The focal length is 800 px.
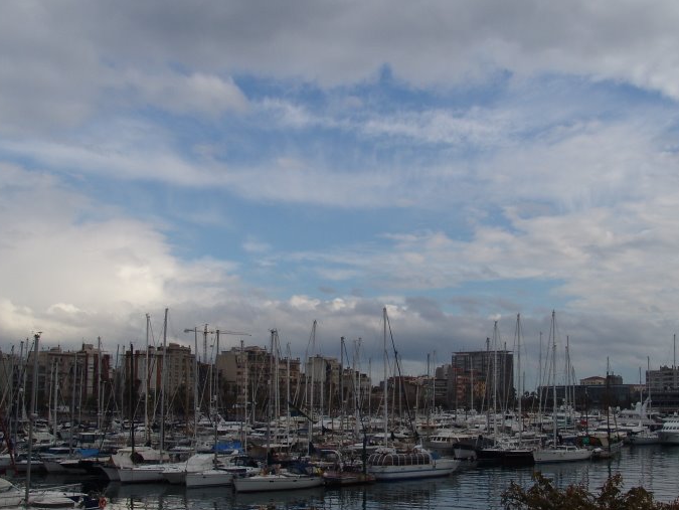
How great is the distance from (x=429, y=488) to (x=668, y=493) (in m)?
19.2

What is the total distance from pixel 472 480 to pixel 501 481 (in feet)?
8.78

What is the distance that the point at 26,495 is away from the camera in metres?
47.4

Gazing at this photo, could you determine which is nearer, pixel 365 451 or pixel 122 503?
pixel 122 503

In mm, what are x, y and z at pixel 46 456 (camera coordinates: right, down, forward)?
(-29212, 20236, 80600)

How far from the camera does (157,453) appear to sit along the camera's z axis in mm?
77181

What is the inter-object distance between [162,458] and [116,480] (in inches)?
238

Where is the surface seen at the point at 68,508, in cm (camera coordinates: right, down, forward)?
(-1581, 1490, 4691)

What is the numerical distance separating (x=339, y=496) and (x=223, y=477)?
10.7 metres

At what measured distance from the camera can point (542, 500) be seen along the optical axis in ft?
41.8

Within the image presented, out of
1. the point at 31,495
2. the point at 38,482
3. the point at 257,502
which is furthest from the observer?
the point at 38,482

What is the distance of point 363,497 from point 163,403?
26.7m

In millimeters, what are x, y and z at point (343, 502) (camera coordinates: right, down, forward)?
(295, 18151, 57449)

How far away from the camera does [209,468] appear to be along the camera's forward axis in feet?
226

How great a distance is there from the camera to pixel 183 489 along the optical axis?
6540 cm

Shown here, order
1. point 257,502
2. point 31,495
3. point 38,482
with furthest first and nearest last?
point 38,482 → point 257,502 → point 31,495

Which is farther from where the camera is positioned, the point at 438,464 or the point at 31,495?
the point at 438,464

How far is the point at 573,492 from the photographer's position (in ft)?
41.7

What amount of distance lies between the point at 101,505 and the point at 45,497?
3.15 metres

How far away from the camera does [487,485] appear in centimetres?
6741

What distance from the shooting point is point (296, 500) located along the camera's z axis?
59.0 metres

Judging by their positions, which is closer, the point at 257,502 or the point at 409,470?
the point at 257,502

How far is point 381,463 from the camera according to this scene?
70.0 meters
